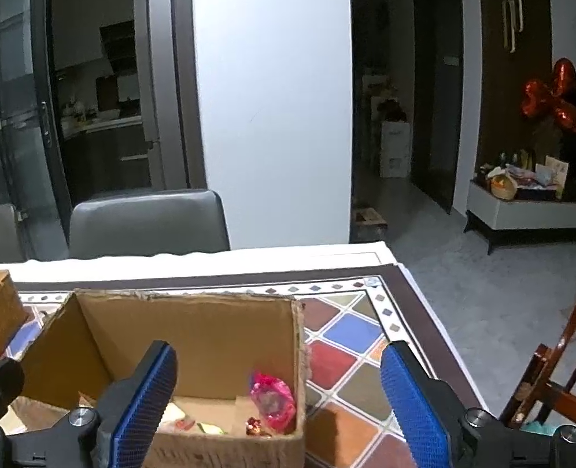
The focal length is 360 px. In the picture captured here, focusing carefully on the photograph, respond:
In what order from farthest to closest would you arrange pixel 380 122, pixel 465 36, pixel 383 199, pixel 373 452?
pixel 380 122 → pixel 383 199 → pixel 465 36 → pixel 373 452

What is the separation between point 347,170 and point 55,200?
4.561ft

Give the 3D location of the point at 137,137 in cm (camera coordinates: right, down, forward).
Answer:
(-144.6, -94.6, 316.1)

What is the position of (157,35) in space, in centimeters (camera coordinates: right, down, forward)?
(-55.2, -86.0, 129.0)

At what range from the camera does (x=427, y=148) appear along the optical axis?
124.02 inches

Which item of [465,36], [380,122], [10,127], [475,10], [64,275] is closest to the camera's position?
[64,275]

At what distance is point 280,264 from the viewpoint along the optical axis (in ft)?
2.151

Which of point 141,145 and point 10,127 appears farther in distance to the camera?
point 141,145

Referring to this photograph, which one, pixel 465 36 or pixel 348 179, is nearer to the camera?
pixel 348 179

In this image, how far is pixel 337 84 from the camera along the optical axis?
4.200ft

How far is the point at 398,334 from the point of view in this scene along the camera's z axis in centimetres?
46.5

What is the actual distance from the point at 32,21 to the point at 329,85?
4.536 ft

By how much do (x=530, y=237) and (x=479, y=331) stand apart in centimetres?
121.2

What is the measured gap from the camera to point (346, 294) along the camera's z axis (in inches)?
22.00

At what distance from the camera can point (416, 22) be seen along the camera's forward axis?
8.882ft

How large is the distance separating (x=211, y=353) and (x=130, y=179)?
3.382 m

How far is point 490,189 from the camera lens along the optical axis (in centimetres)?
202.6

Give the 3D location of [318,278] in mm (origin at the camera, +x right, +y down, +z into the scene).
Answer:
(52, 76, 605)

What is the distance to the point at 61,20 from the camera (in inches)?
104.51

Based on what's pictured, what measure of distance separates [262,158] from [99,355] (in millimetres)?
1136

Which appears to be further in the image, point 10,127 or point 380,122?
point 380,122

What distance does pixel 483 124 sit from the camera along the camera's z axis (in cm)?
208.2

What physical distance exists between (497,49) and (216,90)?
6.174 ft
